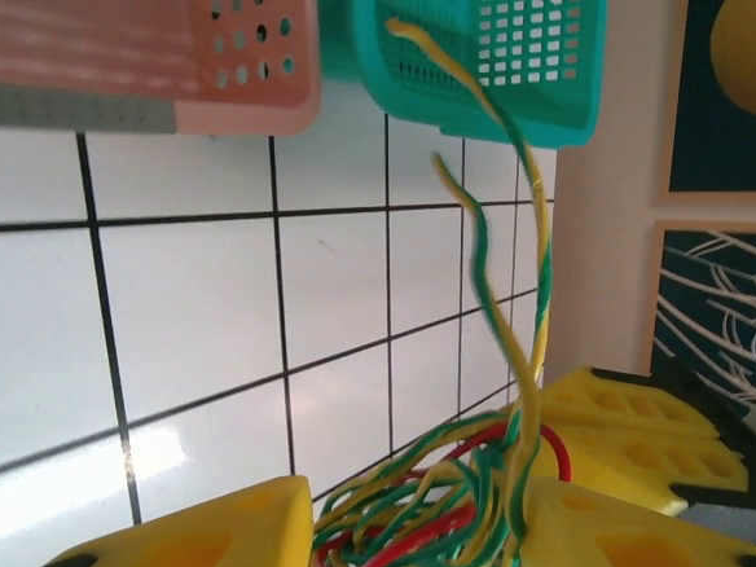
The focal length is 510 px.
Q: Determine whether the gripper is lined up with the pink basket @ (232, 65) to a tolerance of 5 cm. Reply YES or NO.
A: NO
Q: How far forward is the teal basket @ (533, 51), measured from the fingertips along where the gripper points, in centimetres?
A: 37.5 cm
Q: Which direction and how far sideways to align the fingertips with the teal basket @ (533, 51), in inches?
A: right 3.7 in
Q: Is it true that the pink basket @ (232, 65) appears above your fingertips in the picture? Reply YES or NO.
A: YES
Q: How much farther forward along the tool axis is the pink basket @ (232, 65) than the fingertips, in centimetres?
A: 19.1 cm
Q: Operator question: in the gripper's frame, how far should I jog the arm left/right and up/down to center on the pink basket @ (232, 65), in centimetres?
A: left 8.3 cm, up 7.1 cm
